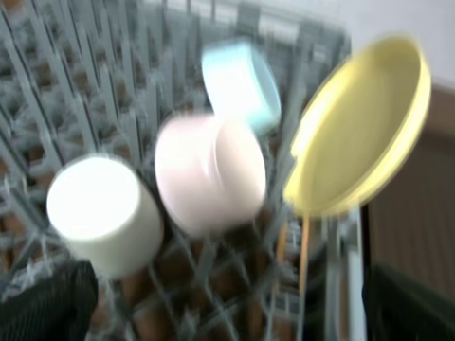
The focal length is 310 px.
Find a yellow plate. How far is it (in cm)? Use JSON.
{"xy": [360, 127], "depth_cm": 30.2}
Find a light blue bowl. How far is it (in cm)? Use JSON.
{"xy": [236, 70], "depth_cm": 31.3}
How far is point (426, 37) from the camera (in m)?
0.527
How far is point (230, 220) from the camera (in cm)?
25.6
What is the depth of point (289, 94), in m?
0.455
